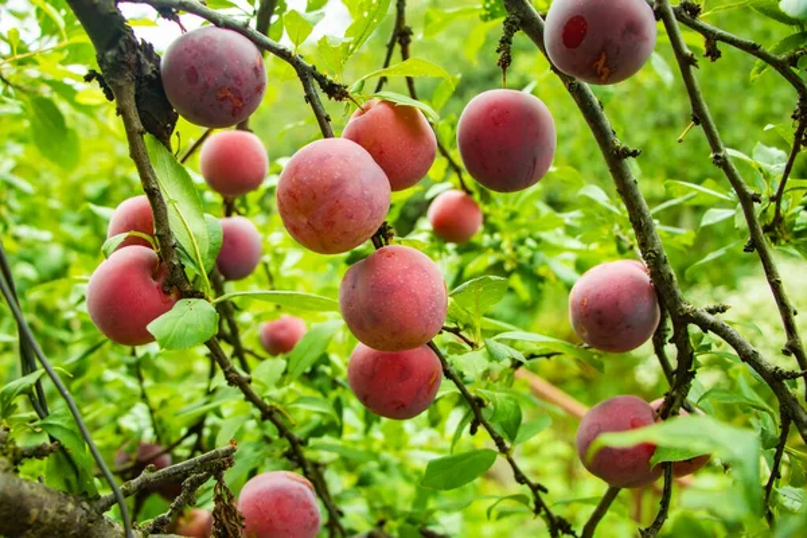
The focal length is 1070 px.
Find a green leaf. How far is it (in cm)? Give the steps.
Location: (702, 443)
Edge pixels: (603, 433), (759, 464)
Size in the image = √((759 - 603)² + (464 - 433)²) = 159 px
Real size ≈ 4.6 cm
Depth = focal length × real size / size in the image = 1070 × 4.6 / 159 = 31.0 cm
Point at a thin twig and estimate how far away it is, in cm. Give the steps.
Location: (172, 474)
Edge pixels: (93, 503), (237, 448)
Size in the image = √((237 - 93)² + (503 - 448)²) = 154 px
Real size ≈ 6.5 cm
Depth = focal length × real size / size in the image = 1070 × 6.5 / 154 = 45.2 cm
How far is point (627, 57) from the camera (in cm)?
48.0
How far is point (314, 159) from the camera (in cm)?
45.6
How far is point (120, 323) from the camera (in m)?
0.481
